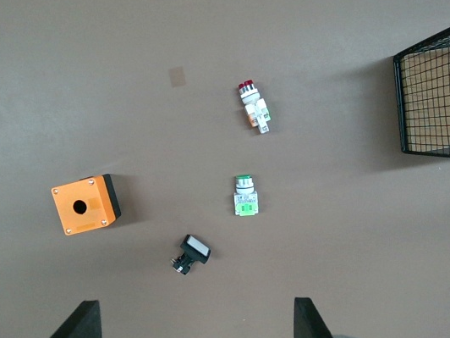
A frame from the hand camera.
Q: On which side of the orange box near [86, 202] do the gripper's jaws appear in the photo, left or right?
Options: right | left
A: right
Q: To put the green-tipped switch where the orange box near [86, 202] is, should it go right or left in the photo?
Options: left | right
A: left
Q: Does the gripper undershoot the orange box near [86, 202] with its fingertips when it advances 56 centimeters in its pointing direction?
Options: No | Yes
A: No
